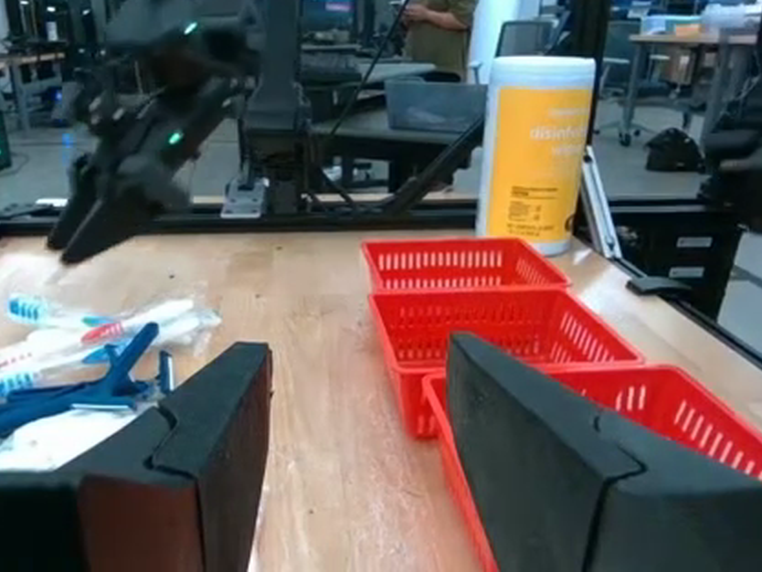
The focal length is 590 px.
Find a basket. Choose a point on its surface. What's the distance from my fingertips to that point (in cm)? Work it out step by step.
Where the fingertips would meet: at (356, 352), depth ≈ 11.0 cm
Basket: at (424, 264), depth ≈ 55.0 cm
Ahead = object depth - fingertip depth = 55.0 - 11.0 = 44.0 cm
Right of the fingertips ≈ 10.4 cm
Down from the fingertips ≈ -0.5 cm
Straight-line distance = √(ahead² + right² + down²) = √(44.0² + 10.4² + (-0.5)²) = 45.2 cm
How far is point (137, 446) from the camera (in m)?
0.063
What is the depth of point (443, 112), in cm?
99.5
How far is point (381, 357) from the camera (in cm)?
46.4
